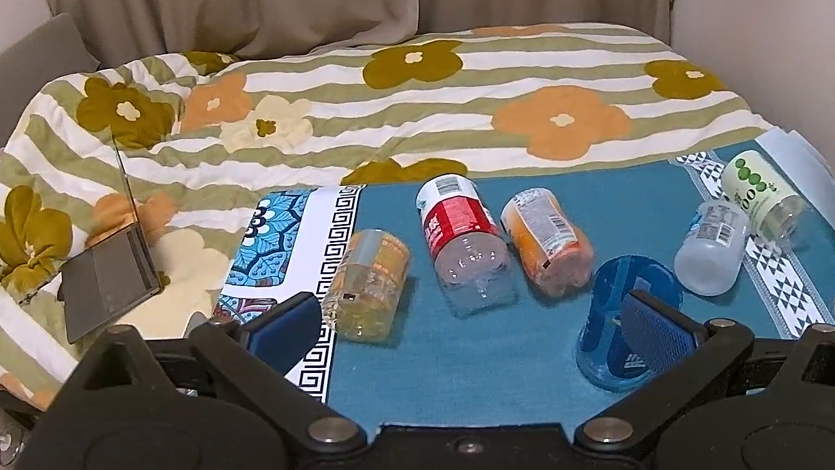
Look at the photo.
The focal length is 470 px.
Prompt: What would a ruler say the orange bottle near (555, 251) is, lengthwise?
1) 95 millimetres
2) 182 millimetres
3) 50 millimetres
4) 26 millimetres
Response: 1

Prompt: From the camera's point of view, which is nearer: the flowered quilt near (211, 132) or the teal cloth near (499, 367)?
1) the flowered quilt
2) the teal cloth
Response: 2

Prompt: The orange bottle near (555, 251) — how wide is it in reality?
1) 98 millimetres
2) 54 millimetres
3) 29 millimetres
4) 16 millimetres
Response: 2

